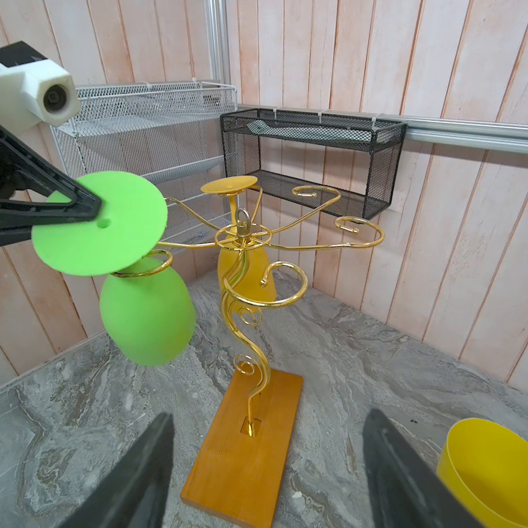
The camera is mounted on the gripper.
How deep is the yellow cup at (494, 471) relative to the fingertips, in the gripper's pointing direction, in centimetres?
12 centimetres
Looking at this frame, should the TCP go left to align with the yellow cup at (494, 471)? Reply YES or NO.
NO
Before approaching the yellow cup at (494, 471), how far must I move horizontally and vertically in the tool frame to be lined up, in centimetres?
23 centimetres right / 22 centimetres down
